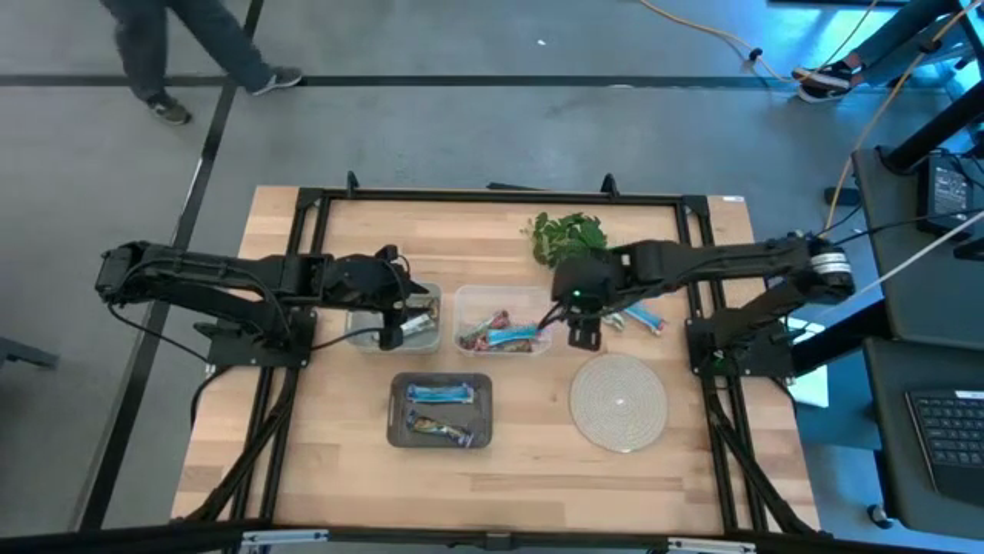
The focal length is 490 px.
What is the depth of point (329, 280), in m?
0.740
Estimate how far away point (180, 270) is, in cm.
69.9
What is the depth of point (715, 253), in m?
0.674
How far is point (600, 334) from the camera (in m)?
0.827
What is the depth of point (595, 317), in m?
0.846
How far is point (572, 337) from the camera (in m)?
0.815
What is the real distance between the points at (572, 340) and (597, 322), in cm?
6.4
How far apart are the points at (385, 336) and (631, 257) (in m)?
0.418
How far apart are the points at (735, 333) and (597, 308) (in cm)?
28.2
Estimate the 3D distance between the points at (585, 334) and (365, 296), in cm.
36.9
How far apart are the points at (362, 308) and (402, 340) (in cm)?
8.6
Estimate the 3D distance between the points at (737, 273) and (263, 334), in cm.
80.1
